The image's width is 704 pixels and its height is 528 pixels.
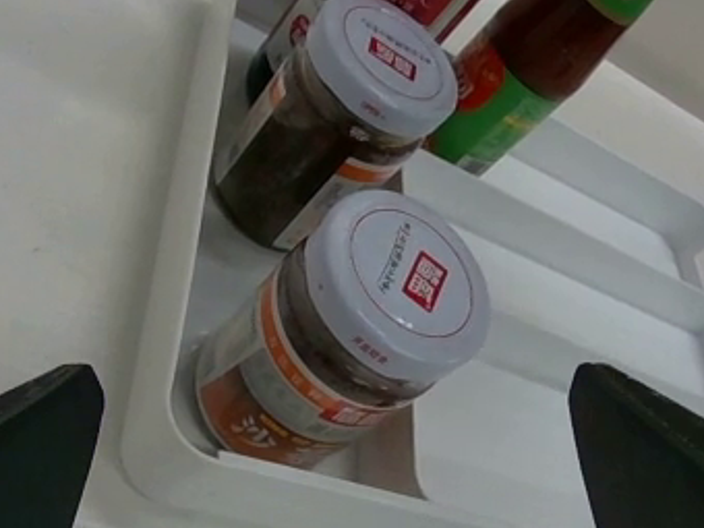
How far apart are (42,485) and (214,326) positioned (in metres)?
0.185

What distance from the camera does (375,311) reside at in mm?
224

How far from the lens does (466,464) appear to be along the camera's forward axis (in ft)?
1.124

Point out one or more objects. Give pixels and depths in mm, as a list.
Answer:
- jars (332, 127): 294 mm

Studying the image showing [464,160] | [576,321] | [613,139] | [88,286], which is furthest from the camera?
[613,139]

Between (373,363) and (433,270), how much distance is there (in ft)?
0.128

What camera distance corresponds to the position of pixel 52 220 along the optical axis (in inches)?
11.74

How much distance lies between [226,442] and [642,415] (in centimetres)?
18.5

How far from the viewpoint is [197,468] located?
236 mm

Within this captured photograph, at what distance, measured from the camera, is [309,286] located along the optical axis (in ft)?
0.753

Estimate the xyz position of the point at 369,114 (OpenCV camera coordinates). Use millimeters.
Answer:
(6, -52, 286)

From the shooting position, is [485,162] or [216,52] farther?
[485,162]

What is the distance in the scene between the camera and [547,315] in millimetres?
431

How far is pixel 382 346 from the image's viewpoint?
0.222m

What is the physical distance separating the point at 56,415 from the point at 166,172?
221mm

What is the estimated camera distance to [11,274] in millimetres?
278

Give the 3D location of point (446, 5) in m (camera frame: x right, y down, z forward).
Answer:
(0.038, -0.103, 0.325)

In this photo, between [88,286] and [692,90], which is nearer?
[88,286]
